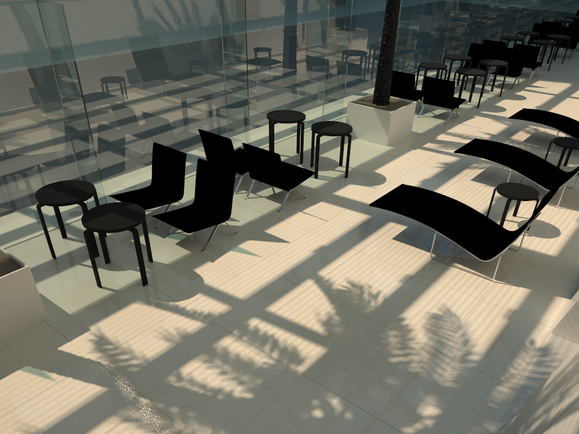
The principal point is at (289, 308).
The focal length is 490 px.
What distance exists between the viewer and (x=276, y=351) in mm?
4878

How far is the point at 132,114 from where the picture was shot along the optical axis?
6.99 metres

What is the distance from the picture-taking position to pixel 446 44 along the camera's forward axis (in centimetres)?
1361

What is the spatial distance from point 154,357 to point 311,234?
298cm

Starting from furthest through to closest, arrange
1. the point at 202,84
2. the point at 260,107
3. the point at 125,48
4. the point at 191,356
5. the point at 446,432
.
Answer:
the point at 260,107 → the point at 202,84 → the point at 125,48 → the point at 191,356 → the point at 446,432

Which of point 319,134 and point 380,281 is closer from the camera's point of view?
point 380,281

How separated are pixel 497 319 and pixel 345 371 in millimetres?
1930

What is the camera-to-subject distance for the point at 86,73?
6.26m

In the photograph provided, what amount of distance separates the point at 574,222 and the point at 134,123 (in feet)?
21.5

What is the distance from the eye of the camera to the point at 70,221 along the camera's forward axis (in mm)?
6899

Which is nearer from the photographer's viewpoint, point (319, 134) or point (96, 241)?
point (96, 241)

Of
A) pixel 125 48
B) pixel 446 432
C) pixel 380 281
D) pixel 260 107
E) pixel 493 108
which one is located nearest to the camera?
pixel 446 432

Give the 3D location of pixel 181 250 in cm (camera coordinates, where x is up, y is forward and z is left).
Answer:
(76, 640, 140)

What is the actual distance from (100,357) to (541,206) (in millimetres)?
4959

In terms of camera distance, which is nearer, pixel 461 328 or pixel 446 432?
pixel 446 432

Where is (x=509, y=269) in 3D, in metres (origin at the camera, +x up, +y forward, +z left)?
(0.49, 6.16, -2.75)

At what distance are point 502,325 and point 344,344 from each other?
176cm

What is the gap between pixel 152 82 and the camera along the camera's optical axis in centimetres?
704

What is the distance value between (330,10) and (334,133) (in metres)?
3.21

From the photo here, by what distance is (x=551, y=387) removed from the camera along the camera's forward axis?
9.38ft

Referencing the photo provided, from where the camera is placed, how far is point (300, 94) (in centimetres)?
969

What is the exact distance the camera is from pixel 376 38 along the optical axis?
1096 cm

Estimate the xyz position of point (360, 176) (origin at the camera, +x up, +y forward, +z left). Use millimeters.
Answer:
(2277, 8459, -1218)
